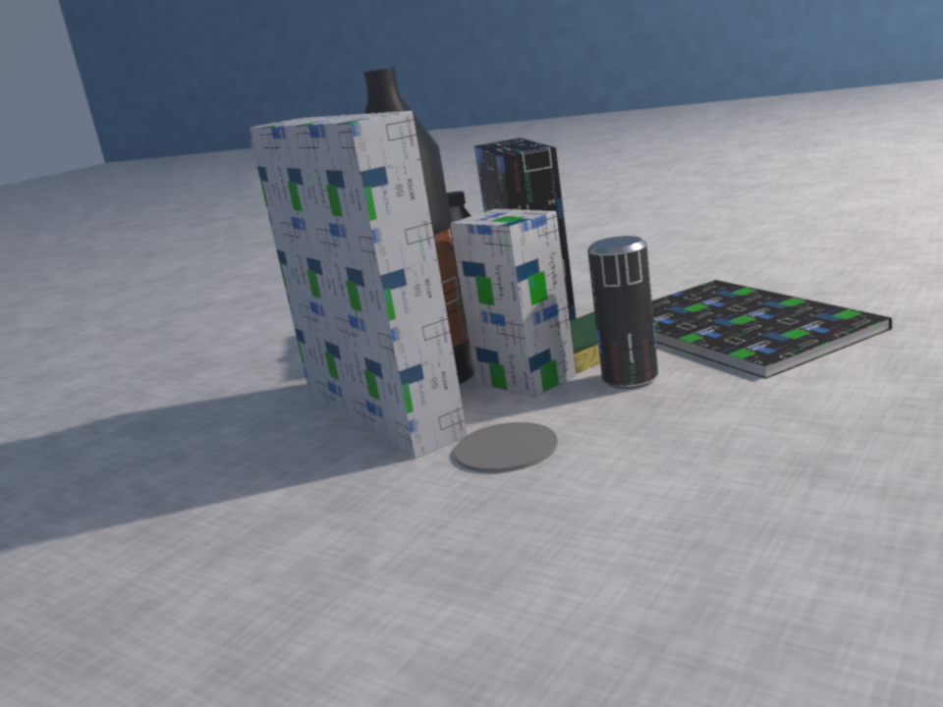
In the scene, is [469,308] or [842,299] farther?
[842,299]

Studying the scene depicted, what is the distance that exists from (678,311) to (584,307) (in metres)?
0.14

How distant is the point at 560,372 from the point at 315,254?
256 millimetres

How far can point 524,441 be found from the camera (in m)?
0.73

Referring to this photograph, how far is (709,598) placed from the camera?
0.50m

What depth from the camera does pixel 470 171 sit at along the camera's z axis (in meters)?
2.42

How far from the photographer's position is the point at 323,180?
2.361 feet

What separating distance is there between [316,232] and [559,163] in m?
1.62

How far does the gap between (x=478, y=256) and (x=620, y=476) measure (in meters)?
0.27

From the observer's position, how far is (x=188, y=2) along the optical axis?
4512mm

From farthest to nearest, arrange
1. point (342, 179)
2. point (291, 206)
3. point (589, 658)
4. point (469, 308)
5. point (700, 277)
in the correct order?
point (700, 277), point (469, 308), point (291, 206), point (342, 179), point (589, 658)

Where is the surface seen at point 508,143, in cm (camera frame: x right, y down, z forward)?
(4.3, -24.4, 101.9)

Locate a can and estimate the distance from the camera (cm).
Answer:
(623, 311), 78.2 cm

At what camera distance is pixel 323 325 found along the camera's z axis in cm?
81.9

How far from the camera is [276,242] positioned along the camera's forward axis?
854mm

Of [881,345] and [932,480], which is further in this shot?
[881,345]

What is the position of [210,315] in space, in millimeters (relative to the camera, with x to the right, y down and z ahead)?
(-393, -57, 1321)

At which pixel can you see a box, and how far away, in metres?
[515, 299], 0.799 metres

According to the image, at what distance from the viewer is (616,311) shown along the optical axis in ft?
2.57
